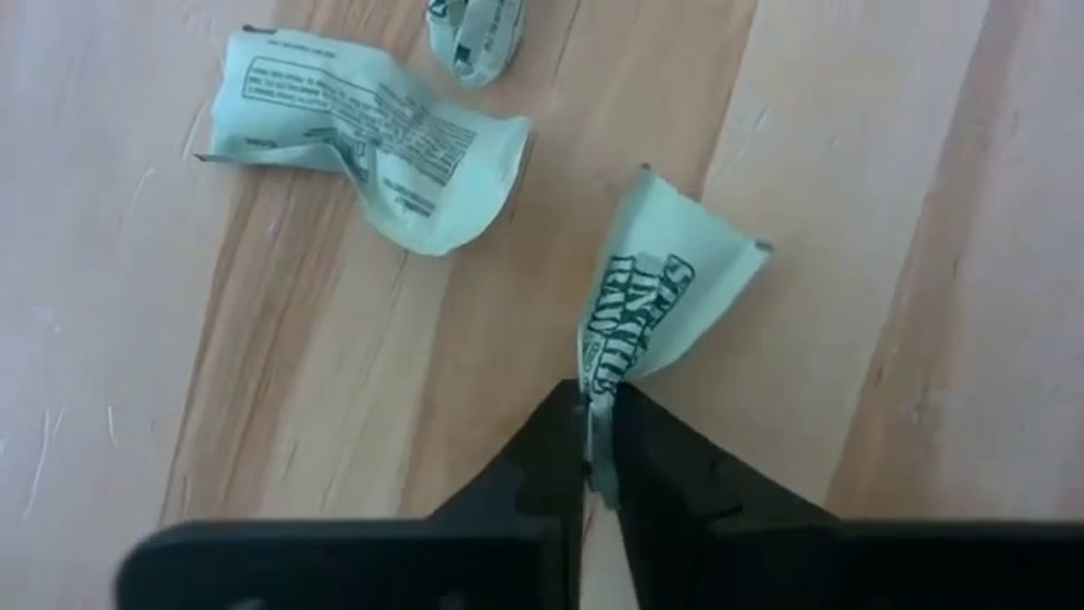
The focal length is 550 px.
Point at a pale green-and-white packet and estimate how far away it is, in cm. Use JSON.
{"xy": [322, 107], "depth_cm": 9.7}
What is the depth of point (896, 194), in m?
0.11
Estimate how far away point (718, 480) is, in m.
0.07
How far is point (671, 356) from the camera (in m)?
0.10
